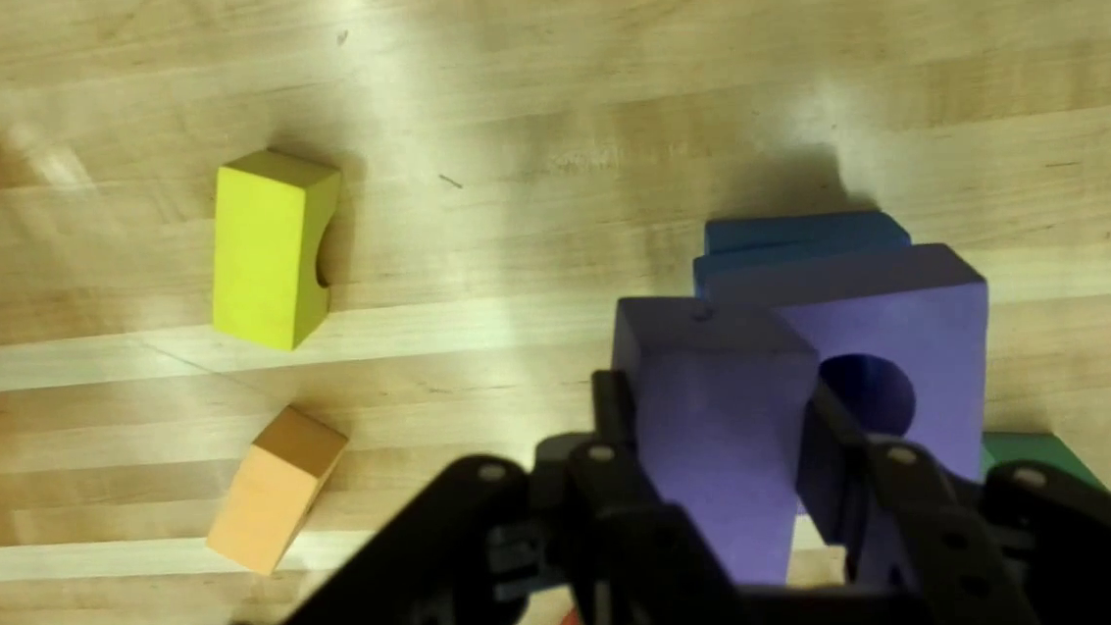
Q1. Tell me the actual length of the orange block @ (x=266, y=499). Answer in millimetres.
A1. 85 millimetres

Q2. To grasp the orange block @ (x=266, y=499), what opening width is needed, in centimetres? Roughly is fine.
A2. 4 centimetres

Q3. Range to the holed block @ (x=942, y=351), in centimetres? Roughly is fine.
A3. 20 centimetres

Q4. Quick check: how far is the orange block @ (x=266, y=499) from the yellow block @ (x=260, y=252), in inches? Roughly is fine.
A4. 5 inches

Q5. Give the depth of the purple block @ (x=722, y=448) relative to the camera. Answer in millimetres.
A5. 154 millimetres

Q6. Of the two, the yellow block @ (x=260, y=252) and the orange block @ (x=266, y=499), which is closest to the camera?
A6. The yellow block

